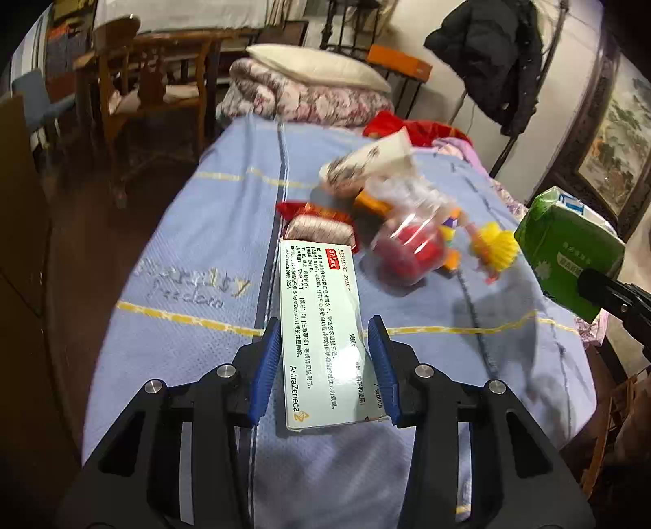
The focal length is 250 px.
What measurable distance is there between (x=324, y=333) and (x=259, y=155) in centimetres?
23.0

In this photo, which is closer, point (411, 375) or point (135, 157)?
point (411, 375)

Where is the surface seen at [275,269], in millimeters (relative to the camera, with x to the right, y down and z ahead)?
(-35, 7, 168)

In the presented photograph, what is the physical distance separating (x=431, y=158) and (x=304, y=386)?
0.446 meters

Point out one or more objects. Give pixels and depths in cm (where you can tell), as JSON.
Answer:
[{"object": "blue bedspread", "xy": [183, 285], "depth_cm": 14.2}, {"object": "clear bag", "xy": [407, 228]}, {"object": "white AstraZeneca medicine box", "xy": [321, 326], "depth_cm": 11.8}]

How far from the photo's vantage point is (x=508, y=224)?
12.36 inches

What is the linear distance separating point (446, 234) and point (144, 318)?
255mm

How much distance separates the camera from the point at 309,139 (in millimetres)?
329

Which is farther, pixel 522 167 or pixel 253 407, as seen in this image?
pixel 522 167

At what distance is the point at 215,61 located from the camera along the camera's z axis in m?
1.027

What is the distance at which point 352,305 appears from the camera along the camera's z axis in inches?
5.10

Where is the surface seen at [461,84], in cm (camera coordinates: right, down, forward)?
(81.3, -105.7, 106.4)

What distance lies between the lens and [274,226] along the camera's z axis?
7.74 inches

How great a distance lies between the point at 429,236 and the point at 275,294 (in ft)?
0.354

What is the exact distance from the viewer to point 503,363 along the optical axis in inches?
5.80

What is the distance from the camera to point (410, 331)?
0.519ft

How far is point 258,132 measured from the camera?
0.312 m

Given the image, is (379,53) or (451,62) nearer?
(451,62)
